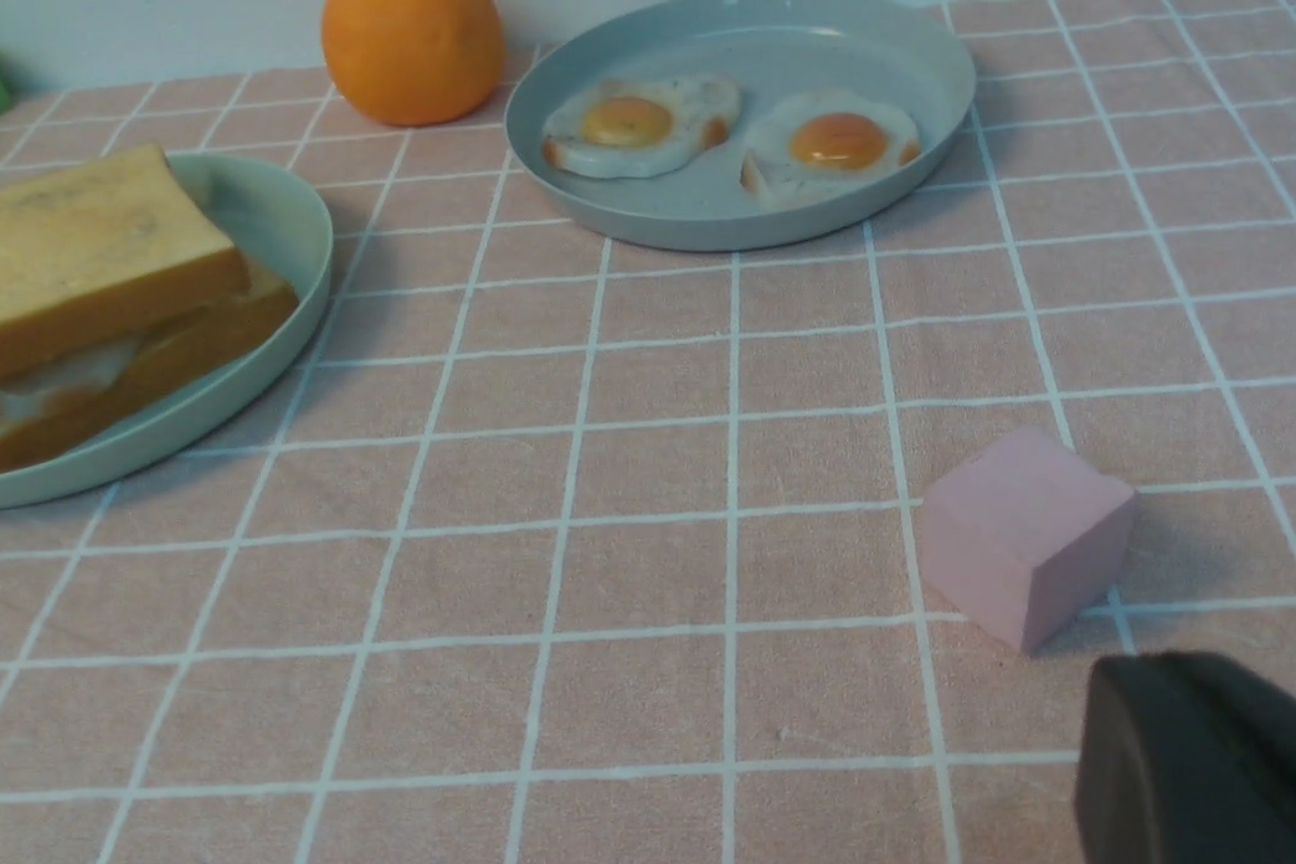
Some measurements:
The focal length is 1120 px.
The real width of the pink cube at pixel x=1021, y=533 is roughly 2 inches.
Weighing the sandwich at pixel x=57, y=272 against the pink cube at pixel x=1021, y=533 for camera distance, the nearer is the pink cube.
